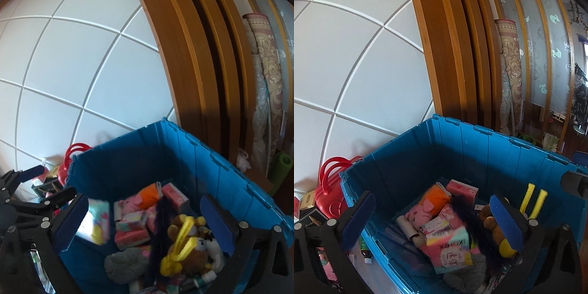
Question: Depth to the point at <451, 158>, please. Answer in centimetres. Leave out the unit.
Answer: 55.5

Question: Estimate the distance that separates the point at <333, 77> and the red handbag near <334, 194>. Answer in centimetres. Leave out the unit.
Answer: 43.7

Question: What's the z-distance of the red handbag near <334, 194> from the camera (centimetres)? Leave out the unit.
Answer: 35.6

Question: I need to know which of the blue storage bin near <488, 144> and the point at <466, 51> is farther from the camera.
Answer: point at <466, 51>

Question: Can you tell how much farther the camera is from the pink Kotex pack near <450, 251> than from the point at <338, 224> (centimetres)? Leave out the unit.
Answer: 22.9

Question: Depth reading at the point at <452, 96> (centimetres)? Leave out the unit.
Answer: 62.8

